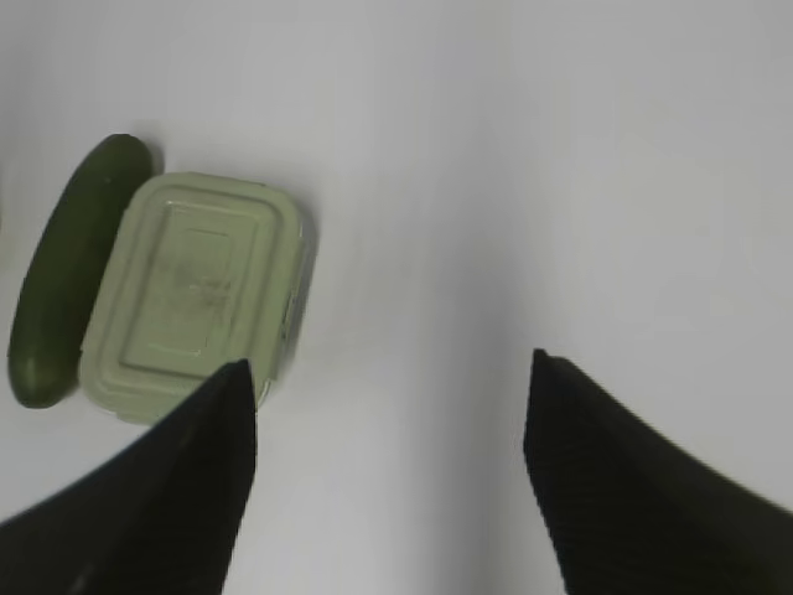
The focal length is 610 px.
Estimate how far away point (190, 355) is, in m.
0.332
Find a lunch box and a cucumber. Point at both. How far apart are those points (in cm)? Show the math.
Lunch box: at (192, 299), depth ≈ 34.0 cm
Cucumber: at (68, 265), depth ≈ 35.8 cm
Gap across the image ≈ 8.0 cm
Depth gap = 35.8 − 34.0 = 1.8 cm
Distance = √(gap across the image² + depth gap²) = √(8.0² + 1.8²) = 8.2 cm
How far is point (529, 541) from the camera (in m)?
0.371
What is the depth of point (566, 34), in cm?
46.7
